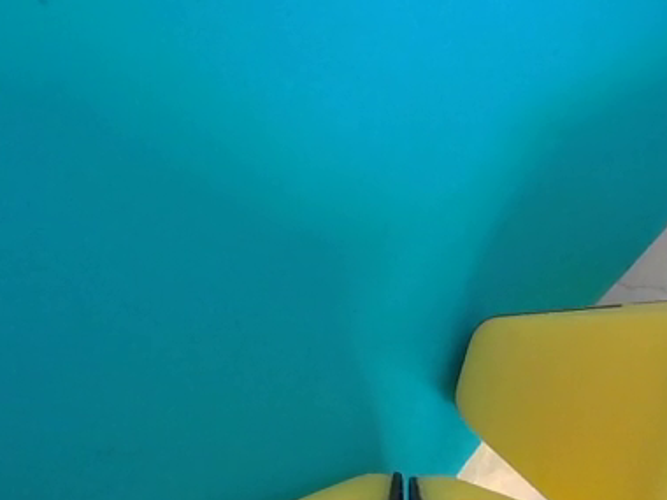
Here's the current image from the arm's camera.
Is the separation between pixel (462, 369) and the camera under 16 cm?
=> yes
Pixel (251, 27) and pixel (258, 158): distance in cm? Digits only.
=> 1.4
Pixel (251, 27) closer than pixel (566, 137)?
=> yes
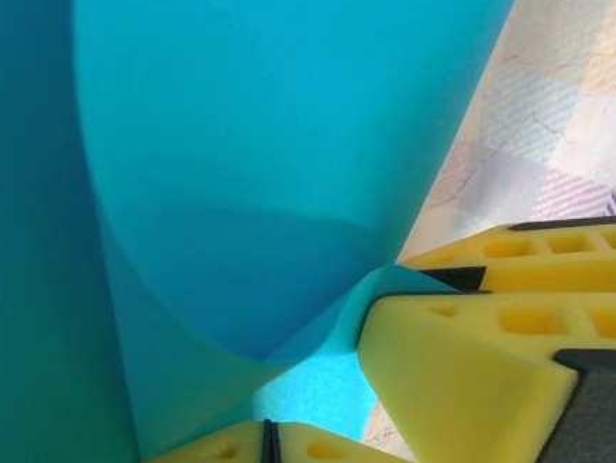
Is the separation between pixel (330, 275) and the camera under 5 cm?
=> no
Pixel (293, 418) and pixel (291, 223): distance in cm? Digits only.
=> 4.0
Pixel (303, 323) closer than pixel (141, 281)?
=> no
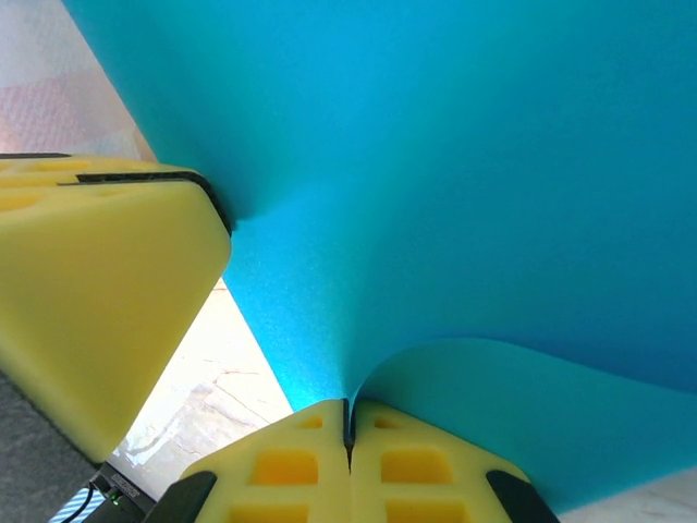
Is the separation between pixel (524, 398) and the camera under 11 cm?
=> yes
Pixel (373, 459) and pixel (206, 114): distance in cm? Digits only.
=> 6.2
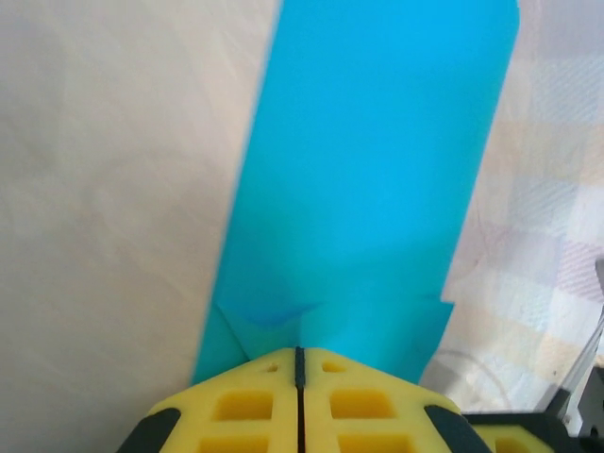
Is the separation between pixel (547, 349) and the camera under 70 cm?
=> yes
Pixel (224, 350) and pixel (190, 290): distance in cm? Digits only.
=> 1.7
